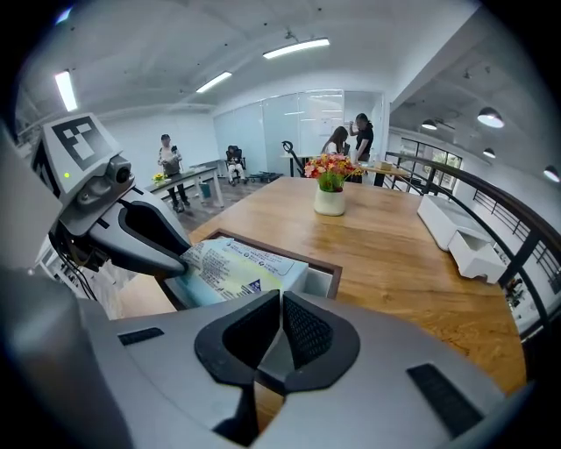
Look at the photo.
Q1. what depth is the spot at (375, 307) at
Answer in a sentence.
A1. The spot at (375, 307) has a depth from the camera of 0.5 ft.

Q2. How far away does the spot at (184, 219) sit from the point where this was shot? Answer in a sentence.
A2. From the viewpoint of this photo, the spot at (184, 219) is 7.1 ft away.

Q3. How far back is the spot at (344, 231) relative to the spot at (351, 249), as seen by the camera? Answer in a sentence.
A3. Compared with the spot at (351, 249), the spot at (344, 231) is farther from the lens by 0.2 ft.

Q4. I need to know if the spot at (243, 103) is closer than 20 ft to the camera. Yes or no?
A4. Yes

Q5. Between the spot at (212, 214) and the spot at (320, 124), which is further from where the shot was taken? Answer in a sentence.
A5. Of the spot at (320, 124) and the spot at (212, 214), the one with the larger depth is the spot at (320, 124).

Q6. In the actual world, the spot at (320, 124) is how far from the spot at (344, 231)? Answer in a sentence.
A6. Measured in 3D, the distance from the spot at (320, 124) to the spot at (344, 231) is 11.2 ft.

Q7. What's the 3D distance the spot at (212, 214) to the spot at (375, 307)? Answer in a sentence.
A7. The direct distance between the spot at (212, 214) and the spot at (375, 307) works out to 8.2 ft.

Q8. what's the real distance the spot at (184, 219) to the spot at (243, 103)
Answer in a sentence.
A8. The straight-line distance between the spot at (184, 219) and the spot at (243, 103) is 11.8 ft.

